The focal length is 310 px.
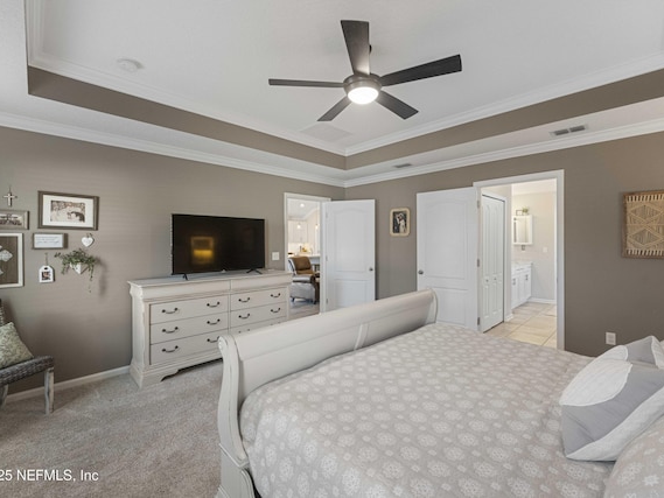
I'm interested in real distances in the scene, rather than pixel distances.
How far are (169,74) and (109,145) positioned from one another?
1.21m

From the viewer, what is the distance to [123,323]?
3354 millimetres

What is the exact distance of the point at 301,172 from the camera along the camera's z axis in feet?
15.7

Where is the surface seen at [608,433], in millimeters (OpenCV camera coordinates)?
(902, 601, 962)

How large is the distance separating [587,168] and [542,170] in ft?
1.34

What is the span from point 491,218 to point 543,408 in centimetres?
377

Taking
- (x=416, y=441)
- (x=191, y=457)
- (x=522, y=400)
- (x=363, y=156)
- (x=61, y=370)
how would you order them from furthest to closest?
(x=363, y=156) > (x=61, y=370) > (x=191, y=457) > (x=522, y=400) > (x=416, y=441)

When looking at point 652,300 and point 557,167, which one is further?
point 557,167

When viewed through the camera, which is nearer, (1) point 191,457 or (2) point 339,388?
(2) point 339,388

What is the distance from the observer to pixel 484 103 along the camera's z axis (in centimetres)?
300

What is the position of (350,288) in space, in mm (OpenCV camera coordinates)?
(317, 660, 5066)

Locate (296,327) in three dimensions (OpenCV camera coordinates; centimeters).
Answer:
(-19, 44, 173)

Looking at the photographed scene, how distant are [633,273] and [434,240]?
2.08 metres

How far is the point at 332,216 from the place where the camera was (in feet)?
17.0

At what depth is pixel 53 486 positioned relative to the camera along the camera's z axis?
71.5 inches

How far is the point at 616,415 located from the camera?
980 millimetres

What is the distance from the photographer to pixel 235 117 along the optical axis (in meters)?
3.40

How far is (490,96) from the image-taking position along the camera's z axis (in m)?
2.85

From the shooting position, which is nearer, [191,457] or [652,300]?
[191,457]

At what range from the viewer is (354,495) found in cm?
92

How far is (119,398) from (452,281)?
12.7ft

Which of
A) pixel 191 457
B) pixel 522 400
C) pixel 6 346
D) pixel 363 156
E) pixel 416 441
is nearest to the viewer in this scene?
pixel 416 441

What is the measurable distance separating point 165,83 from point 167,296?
1961 millimetres
